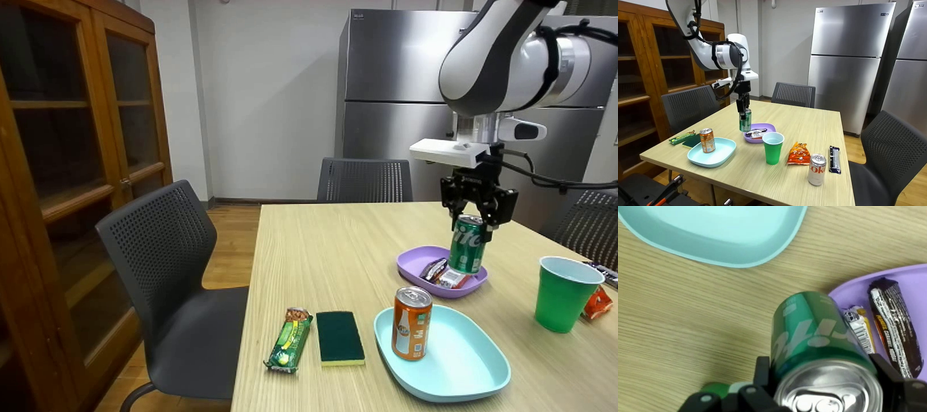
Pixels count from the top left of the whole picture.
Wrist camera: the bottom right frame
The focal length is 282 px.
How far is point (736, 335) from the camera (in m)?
0.34
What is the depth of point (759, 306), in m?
0.32
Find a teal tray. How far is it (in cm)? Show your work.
Position in the image: (718, 235)
Endpoints: (636, 236), (794, 236)
Apparent size = 794 - 636 = 158 px
True size ≈ 14.8 cm
Depth = focal length × true size / apparent size = 282 × 14.8 / 158 = 26.4 cm
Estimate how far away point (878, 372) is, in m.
0.15
